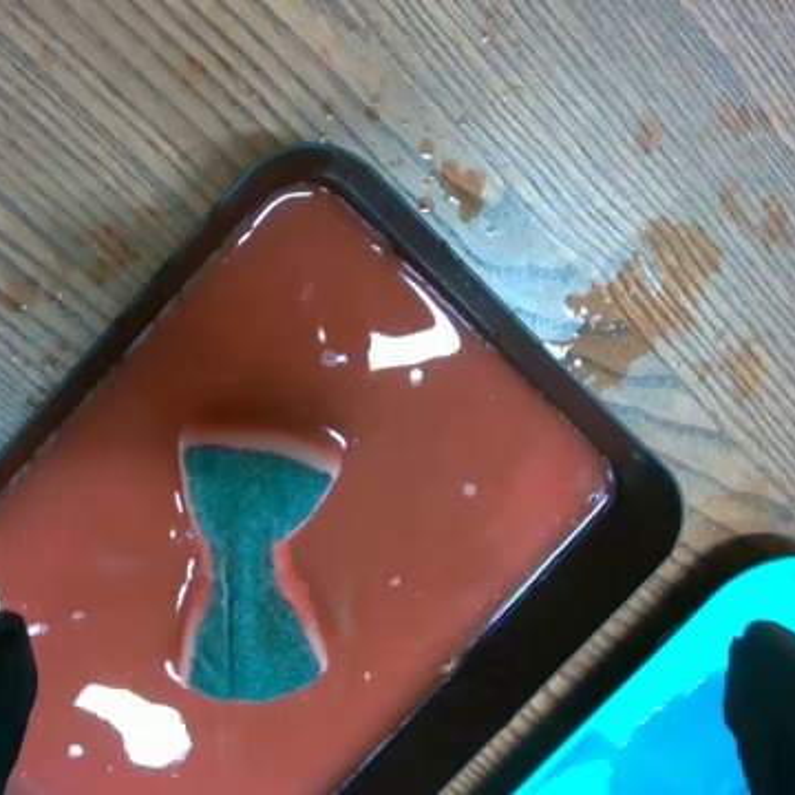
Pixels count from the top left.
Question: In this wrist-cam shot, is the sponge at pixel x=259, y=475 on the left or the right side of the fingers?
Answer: Left.

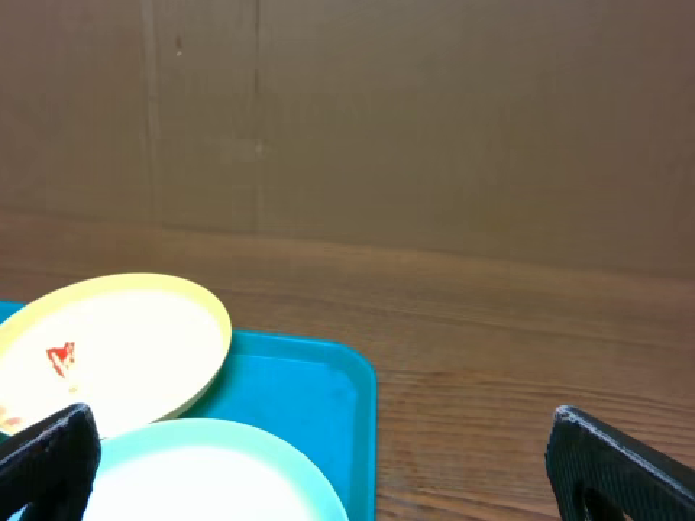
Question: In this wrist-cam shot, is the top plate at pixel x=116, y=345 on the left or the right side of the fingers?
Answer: Left.

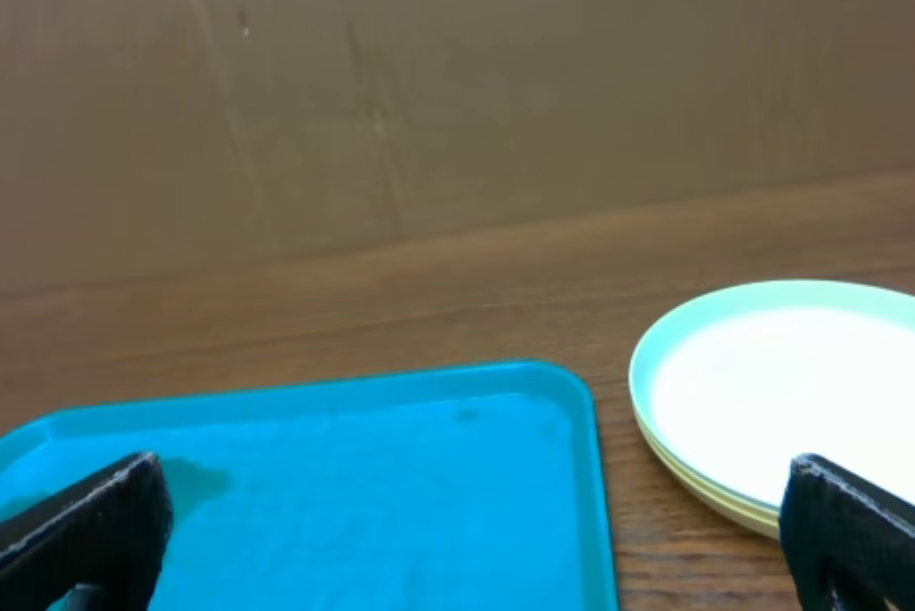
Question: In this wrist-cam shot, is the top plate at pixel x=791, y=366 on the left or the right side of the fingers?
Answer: Right.

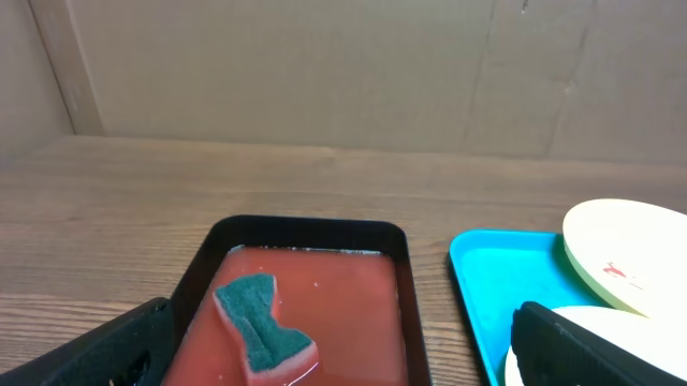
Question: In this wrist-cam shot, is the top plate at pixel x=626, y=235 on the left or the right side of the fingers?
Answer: Right.

